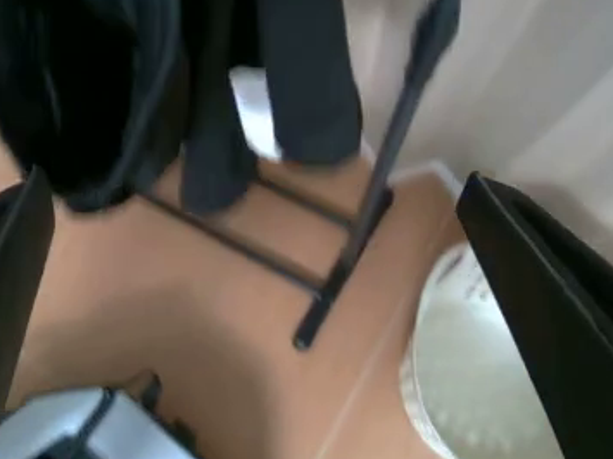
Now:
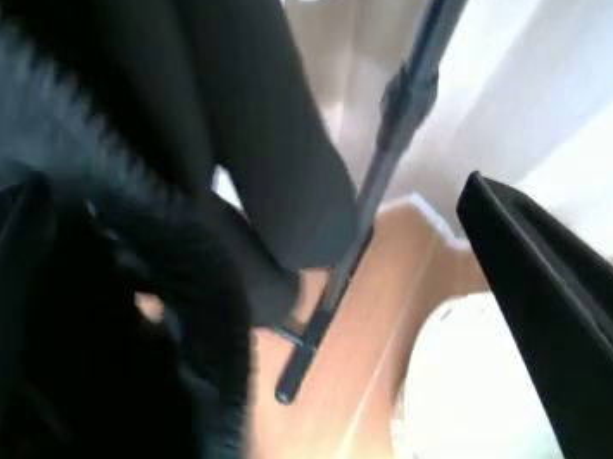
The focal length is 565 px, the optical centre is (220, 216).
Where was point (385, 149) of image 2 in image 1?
[411, 83]
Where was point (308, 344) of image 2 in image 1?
[325, 298]
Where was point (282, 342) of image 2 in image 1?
[302, 294]
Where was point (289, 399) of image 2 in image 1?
[305, 348]
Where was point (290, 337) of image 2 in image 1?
[310, 291]
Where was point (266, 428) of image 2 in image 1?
[282, 376]
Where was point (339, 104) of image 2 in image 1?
[366, 72]
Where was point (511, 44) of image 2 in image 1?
[529, 14]
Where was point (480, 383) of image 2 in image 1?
[485, 342]
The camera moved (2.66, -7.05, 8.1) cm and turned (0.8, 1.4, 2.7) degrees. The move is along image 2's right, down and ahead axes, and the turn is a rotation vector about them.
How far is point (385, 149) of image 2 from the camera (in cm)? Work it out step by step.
Same point in image 1: (411, 83)
Lens distortion: small
Corrected for the turn = (411, 83) rotated by (-0.8, -1.4, -2.7) degrees = (389, 84)
Disparity in y = 84 - 149 = -65 px
Pixels from centre = 84 - 216 = -132 px
Depth = (focal length * move down - pixels from centre * move ahead) / disparity = (565 * (-7.05) - (-132) * 8.1) / (-65) = (-3983.25 - (-1069.2)) / (-65) = -2914.05 / (-65) = 44.8 cm
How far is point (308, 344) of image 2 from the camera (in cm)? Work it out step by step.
Same point in image 1: (325, 298)
Lens distortion: small
Corrected for the turn = (325, 298) rotated by (-0.8, -1.4, -2.7) degrees = (315, 301)
Disparity in y = 301 - 344 = -43 px
Pixels from centre = 301 - 216 = 85 px
Depth = (focal length * move down - pixels from centre * move ahead) / disparity = (565 * (-7.05) - 85 * 8.1) / (-43) = (-3983.25 - 688.5) / (-43) = -4671.75 / (-43) = 108.6 cm
